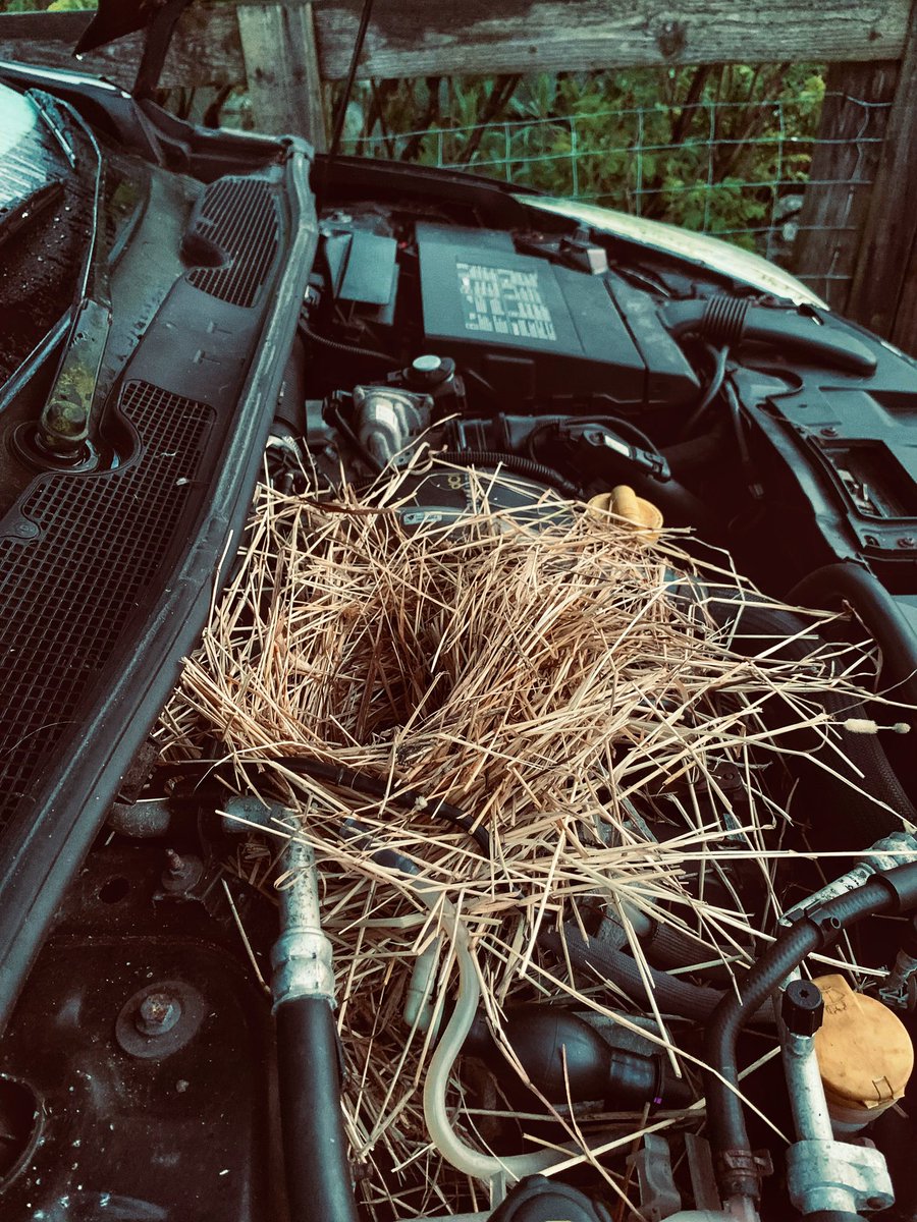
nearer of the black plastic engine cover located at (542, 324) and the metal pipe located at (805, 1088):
metal pipe
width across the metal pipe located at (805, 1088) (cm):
1.6
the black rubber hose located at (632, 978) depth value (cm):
59.4
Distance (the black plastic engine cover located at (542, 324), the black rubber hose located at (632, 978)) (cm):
54.8
